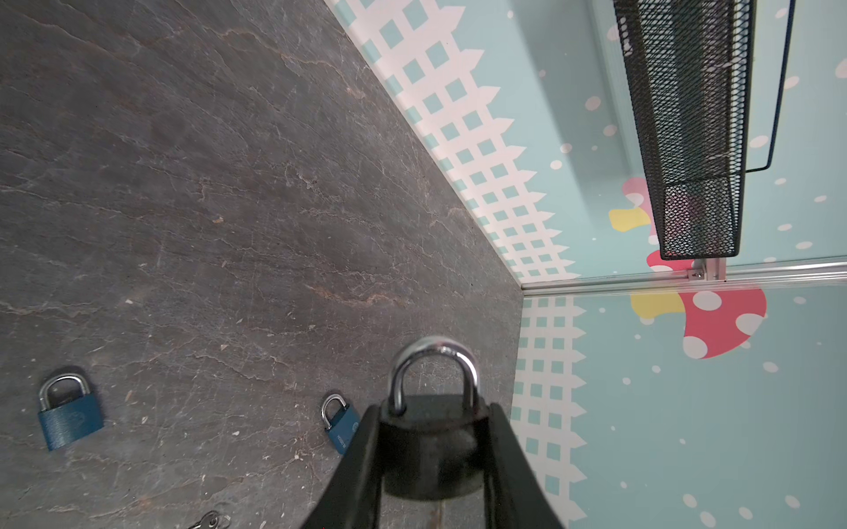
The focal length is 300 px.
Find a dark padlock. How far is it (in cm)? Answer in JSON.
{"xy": [433, 469], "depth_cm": 7.2}
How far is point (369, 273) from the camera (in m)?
0.43
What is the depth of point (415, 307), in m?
0.49
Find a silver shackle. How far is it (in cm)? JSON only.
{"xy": [404, 359], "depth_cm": 8.9}
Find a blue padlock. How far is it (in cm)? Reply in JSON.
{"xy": [342, 425], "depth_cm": 34.7}
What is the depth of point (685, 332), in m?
0.65
